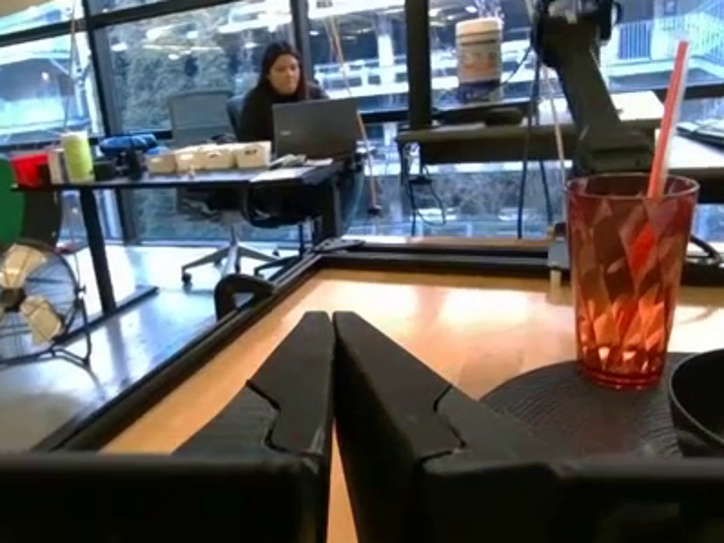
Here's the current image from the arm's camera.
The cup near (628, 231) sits 0.44m from the camera.
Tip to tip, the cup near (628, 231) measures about 0.18m.
